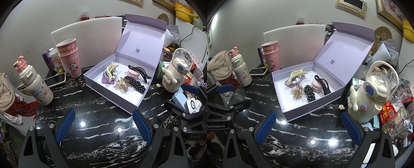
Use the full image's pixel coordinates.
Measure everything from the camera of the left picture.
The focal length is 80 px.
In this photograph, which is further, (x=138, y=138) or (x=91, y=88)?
(x=91, y=88)

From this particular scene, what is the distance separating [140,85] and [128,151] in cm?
23.1

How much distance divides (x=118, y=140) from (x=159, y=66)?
339mm

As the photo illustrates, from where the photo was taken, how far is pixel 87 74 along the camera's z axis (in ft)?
1.002

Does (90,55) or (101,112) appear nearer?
(101,112)

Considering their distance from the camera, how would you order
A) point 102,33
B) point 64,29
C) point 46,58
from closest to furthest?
point 64,29
point 102,33
point 46,58

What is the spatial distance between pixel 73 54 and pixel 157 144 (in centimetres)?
34.3

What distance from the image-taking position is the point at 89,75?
320mm

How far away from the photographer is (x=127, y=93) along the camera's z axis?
0.942 ft

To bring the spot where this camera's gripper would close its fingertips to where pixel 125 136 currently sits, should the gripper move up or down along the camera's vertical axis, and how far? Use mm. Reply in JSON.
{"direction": "down", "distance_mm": 109}

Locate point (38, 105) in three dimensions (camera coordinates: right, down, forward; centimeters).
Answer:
(-30.9, 8.8, 27.8)

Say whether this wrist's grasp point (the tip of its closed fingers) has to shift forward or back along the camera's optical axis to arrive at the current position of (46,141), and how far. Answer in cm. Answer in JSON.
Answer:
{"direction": "back", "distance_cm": 8.9}

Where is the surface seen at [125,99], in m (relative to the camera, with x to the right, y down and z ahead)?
(0.062, 0.034, 0.209)

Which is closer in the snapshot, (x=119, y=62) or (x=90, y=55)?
(x=90, y=55)

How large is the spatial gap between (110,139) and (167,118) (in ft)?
0.702

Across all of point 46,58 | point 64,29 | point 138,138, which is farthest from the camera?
point 46,58

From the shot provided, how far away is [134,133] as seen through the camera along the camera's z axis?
0.196m

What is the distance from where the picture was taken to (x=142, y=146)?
0.164m

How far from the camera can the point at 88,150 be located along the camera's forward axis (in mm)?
171

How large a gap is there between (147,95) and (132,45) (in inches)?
9.70

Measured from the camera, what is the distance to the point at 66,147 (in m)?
0.174

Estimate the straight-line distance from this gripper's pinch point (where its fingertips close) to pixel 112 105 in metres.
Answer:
0.142

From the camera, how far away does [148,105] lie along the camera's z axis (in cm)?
24.8

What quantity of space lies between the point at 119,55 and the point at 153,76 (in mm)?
209

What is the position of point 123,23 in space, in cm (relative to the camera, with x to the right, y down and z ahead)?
(12.3, -38.7, 35.0)

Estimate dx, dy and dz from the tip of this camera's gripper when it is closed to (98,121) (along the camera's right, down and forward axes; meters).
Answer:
(-0.013, 0.071, 0.102)

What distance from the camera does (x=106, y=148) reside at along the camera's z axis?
0.573 ft
